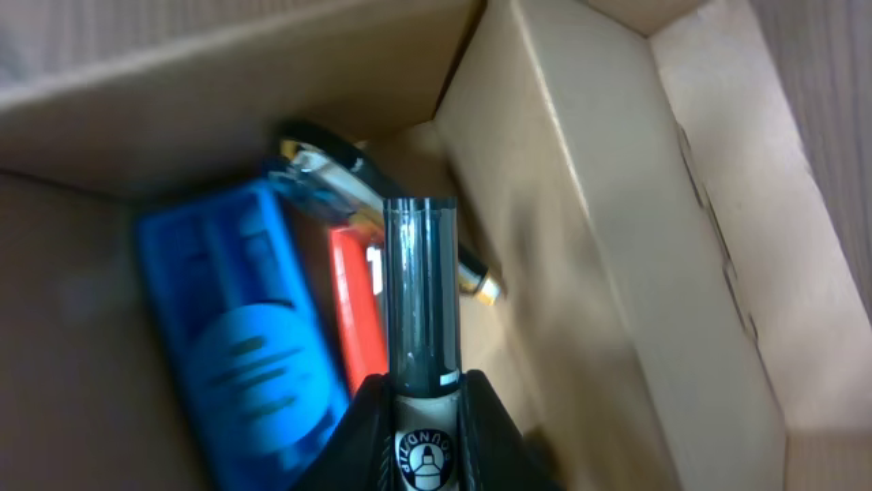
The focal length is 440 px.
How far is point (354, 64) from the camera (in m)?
0.124
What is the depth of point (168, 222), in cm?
16.7
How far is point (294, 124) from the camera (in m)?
0.143
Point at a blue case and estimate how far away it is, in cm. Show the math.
Position in the image: (265, 396)
Edge pixels: (175, 367), (316, 316)
Size in the image = sqrt((316 - 175)^2 + (367 - 316)^2) = 150 px
True size: about 5.3 cm
Distance from the camera = focal length * true size / size in the image = 440 * 5.3 / 150 = 15.5 cm
